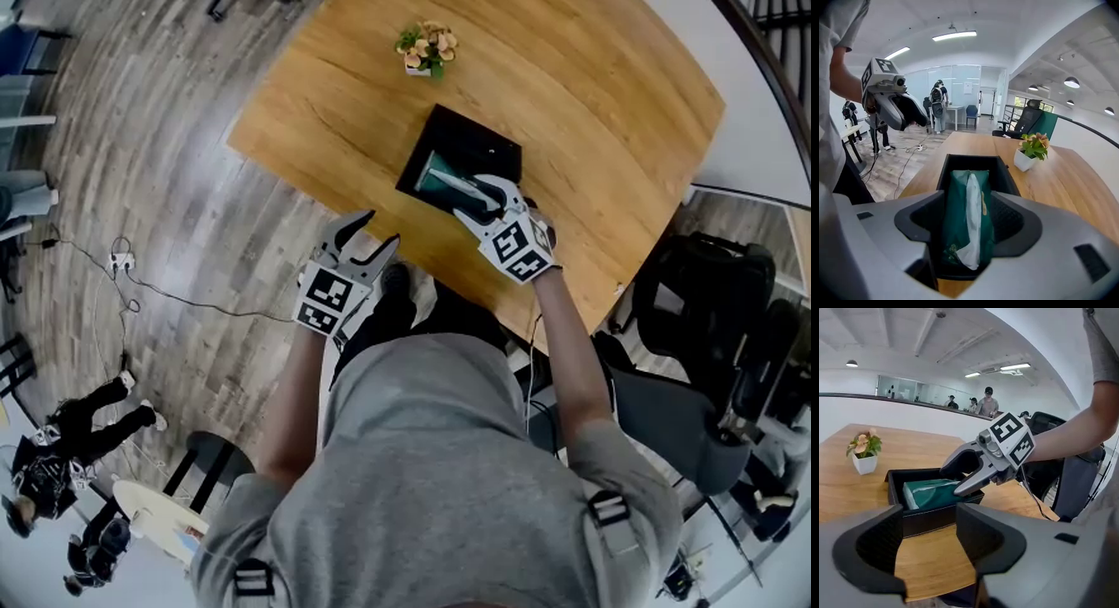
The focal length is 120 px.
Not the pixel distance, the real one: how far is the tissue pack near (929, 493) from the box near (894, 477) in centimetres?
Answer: 9.4
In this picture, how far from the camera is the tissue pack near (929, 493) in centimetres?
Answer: 23.8
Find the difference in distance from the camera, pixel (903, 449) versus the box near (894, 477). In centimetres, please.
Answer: 32.0
